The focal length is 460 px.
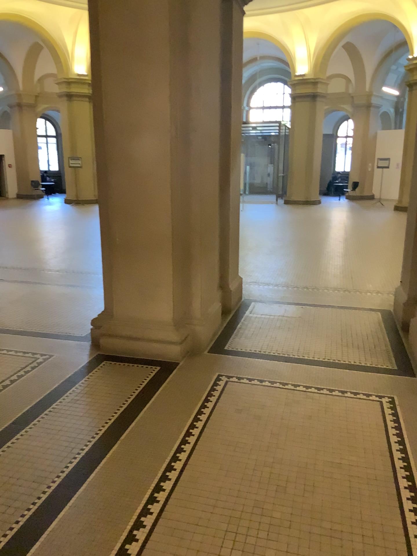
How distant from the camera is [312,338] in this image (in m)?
4.17

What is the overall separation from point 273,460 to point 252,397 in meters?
0.70

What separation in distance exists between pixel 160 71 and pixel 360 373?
2.68 m

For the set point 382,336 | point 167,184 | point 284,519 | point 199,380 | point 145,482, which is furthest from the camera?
point 382,336

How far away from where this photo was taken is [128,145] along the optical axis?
138 inches

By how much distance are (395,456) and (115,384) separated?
1.86 metres

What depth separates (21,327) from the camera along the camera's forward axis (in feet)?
14.3

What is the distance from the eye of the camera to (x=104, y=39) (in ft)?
11.1

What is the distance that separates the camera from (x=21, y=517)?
2023 millimetres

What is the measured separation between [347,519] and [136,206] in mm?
2519

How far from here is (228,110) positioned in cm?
383

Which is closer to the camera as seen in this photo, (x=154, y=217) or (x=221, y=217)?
(x=154, y=217)

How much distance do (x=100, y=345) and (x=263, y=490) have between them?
1.98m

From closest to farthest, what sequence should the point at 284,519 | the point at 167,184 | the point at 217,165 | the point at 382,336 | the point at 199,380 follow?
the point at 284,519 → the point at 199,380 → the point at 167,184 → the point at 217,165 → the point at 382,336

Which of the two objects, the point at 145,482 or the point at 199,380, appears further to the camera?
the point at 199,380

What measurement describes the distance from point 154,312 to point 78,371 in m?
0.74

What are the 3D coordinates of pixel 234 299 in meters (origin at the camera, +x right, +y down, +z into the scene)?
(0.27, 0.28, 4.61)

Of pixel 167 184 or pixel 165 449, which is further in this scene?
pixel 167 184

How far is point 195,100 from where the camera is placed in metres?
3.69

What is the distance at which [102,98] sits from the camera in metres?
3.48

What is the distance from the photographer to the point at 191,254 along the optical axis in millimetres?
3902

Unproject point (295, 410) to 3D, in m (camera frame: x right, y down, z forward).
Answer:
(0.56, 0.88, 2.94)

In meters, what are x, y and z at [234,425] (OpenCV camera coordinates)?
(0.16, 0.92, 2.77)
